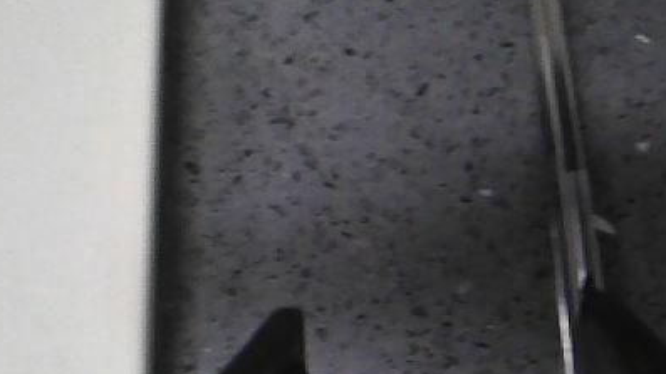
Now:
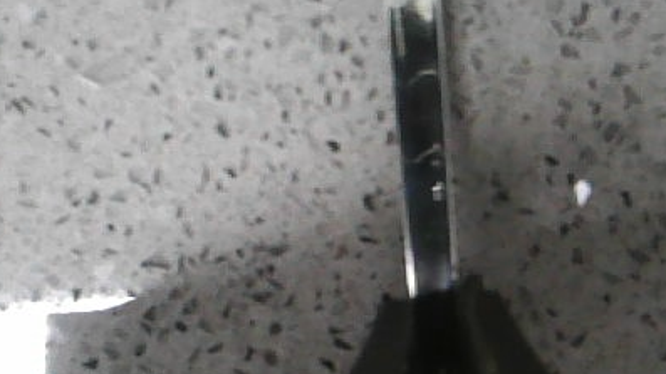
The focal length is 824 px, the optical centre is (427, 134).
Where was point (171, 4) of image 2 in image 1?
out of view
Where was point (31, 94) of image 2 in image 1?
[611, 43]
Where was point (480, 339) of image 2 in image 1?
on the gripper
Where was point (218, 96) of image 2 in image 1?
out of view
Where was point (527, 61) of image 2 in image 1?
out of view
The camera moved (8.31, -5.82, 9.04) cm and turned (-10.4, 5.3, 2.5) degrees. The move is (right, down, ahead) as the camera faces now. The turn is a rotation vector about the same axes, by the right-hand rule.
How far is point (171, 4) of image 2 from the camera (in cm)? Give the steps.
Same point in image 1: out of view, so can't triangulate
Depth: about 12.0 cm
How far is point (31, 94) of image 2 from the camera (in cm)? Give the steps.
Same point in image 1: (611, 43)
Lens distortion: small
Corrected for the turn = (611, 43) rotated by (10.4, -5.3, -2.5) degrees = (530, -117)
Parallax in x = 530 - 31 = 499 px
Pixels from centre = 530 - 427 = 103 px
Depth = (focal length * move right - pixels from centre * move ahead) / parallax = (824 * 8.31 - 103 * 9.04) / 499 = (6847.44 - 931.12) / 499 = 5916.32 / 499 = 11.9 cm
